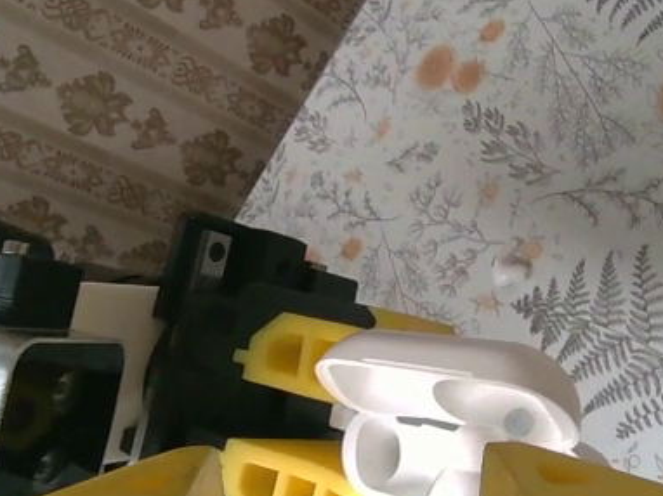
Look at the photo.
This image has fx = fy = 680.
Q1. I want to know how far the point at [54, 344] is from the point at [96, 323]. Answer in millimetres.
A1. 31 mm.

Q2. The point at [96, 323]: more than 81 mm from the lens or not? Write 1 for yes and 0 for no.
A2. 1

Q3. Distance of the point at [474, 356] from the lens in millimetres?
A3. 133 mm.

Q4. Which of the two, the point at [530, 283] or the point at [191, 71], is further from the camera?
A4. The point at [191, 71].

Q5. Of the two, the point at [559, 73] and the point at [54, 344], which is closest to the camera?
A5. The point at [54, 344].

